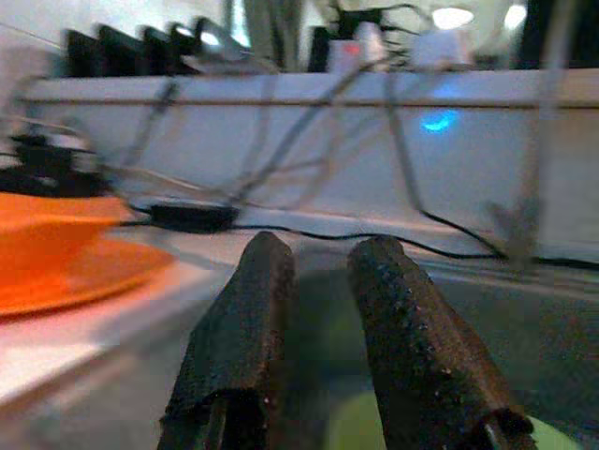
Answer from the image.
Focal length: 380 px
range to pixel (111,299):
27.8 cm
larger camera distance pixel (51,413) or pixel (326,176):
Pixel (326,176)
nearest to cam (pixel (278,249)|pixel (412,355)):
Pixel (412,355)
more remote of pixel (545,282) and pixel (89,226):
Pixel (545,282)
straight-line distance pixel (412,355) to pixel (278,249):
4.1 cm
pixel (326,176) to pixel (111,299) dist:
34.3 cm
